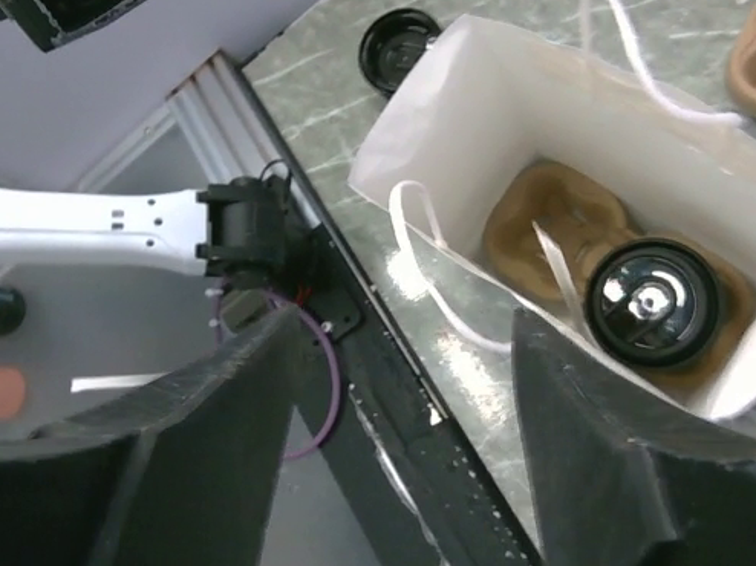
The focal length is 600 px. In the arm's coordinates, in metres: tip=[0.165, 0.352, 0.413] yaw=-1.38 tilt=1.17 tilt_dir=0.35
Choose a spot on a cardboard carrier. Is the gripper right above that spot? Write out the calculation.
Cardboard carrier: at (550, 193)
Spot straight below the gripper: (589, 385)
Offset right in the picture ≈ -0.019 m
Offset up in the picture ≈ 0.162 m
Picture right, in the arm's axes = (cos(yaw), sin(yaw)) = (cos(-1.38), sin(-1.38)) = (0.190, -0.982)
Picture up, in the arm's axes = (-sin(yaw), cos(yaw)) = (0.982, 0.190)
Move = offset right × picture right + offset up × picture up = -0.019 × (0.190, -0.982) + 0.162 × (0.982, 0.190) = (0.155, 0.049) m
Goal = tip + move = (0.165, 0.352) + (0.155, 0.049) = (0.320, 0.401) m
Distance to move = √(0.155² + 0.049²) = 0.163 m
Lined up (within 0.02 m)? 0.163 ≥ 0.02, so no
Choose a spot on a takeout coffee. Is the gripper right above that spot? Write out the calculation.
Takeout coffee: at (652, 302)
Spot straight below the gripper: (589, 385)
Offset right in the picture ≈ 0.057 m
Offset up in the picture ≈ 0.047 m
Picture right, in the arm's axes = (cos(yaw), sin(yaw)) = (cos(-1.38), sin(-1.38)) = (0.190, -0.982)
Picture up, in the arm's axes = (-sin(yaw), cos(yaw)) = (0.982, 0.190)
Move = offset right × picture right + offset up × picture up = 0.057 × (0.190, -0.982) + 0.047 × (0.982, 0.190) = (0.057, -0.047) m
Goal = tip + move = (0.165, 0.352) + (0.057, -0.047) = (0.222, 0.305) m
Distance to move = √(0.057² + (-0.047)²) = 0.074 m
Lined up (within 0.02 m)? 0.074 ≥ 0.02, so no
